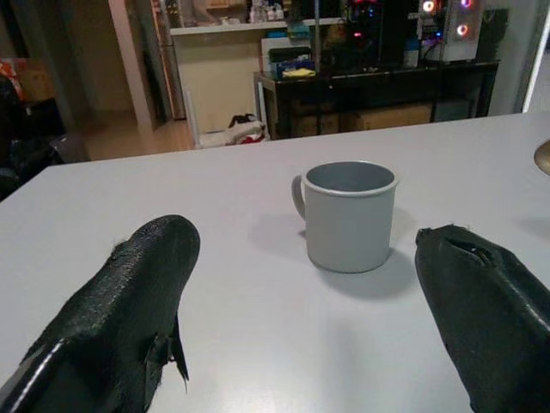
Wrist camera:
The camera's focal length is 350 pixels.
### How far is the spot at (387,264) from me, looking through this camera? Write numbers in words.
Thirteen inches

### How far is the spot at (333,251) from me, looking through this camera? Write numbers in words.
Twelve inches

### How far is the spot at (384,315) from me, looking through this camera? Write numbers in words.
Eleven inches

